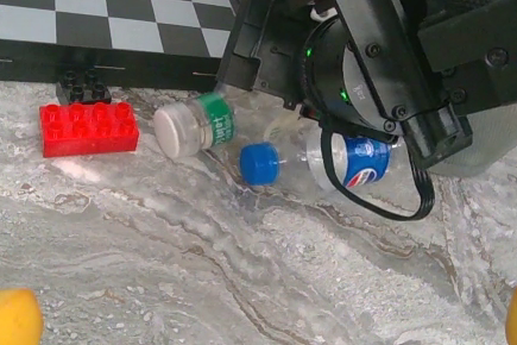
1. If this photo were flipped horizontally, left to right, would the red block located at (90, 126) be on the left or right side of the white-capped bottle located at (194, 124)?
right
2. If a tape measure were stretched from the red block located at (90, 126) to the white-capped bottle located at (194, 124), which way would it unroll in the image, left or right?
right
